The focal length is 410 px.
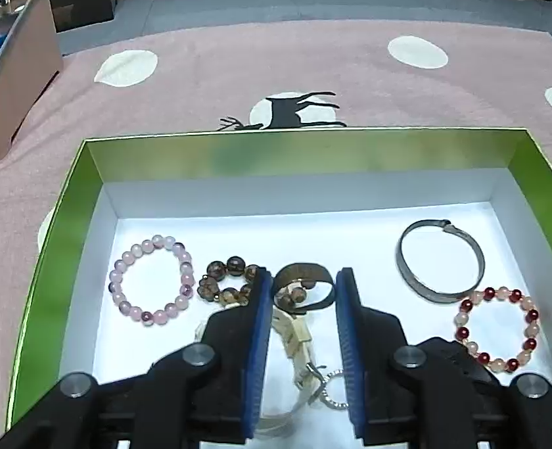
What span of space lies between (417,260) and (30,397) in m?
0.226

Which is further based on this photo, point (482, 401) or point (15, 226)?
point (15, 226)

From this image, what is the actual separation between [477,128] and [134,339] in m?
0.235

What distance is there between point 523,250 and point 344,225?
12.2 centimetres

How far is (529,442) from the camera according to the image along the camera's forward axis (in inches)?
2.07

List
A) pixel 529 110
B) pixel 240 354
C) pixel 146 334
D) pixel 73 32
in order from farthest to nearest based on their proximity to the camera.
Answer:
1. pixel 73 32
2. pixel 529 110
3. pixel 146 334
4. pixel 240 354

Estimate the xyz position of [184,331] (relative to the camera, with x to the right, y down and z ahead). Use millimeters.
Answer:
(-52, 61, 218)

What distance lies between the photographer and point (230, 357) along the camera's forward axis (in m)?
0.085

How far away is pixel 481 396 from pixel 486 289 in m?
0.177

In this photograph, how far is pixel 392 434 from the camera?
0.069 metres

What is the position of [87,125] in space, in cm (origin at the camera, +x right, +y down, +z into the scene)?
(-17.1, -8.4, 32.7)

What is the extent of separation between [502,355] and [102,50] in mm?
474

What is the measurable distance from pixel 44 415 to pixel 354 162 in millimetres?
205

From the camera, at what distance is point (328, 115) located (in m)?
0.335

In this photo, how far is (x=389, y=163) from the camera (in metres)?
0.233

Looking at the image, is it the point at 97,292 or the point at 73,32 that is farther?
the point at 73,32

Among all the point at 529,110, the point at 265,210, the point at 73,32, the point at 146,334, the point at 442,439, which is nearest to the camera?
the point at 442,439

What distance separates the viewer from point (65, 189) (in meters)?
0.186

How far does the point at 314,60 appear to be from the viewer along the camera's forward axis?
0.387m

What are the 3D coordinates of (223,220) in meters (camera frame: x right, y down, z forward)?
(-0.034, -0.002, 0.260)

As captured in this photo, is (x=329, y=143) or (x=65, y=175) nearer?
(x=329, y=143)

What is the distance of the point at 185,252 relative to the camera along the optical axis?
24.3 cm

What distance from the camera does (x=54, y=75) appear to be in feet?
1.253
